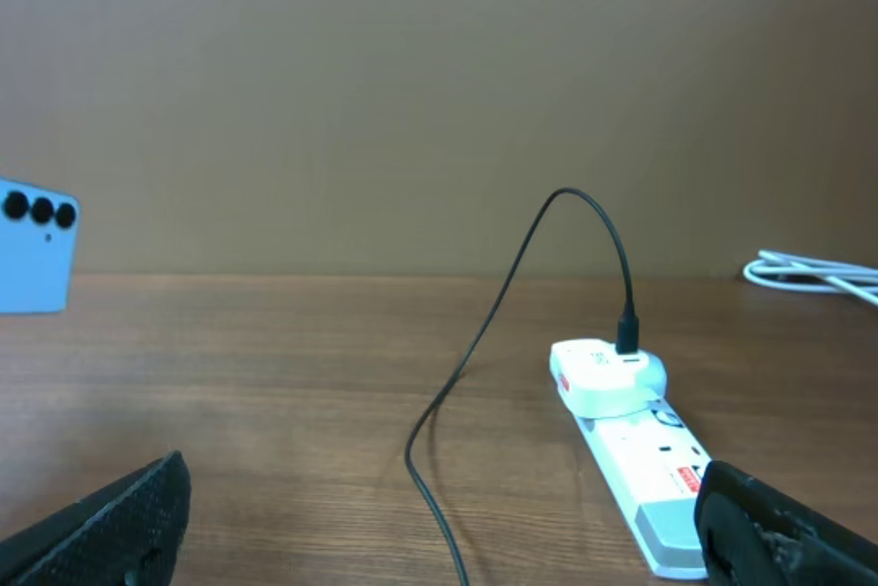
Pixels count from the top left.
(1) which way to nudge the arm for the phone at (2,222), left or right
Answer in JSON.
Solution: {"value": "left"}
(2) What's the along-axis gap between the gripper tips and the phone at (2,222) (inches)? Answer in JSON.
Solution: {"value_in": 7.1}
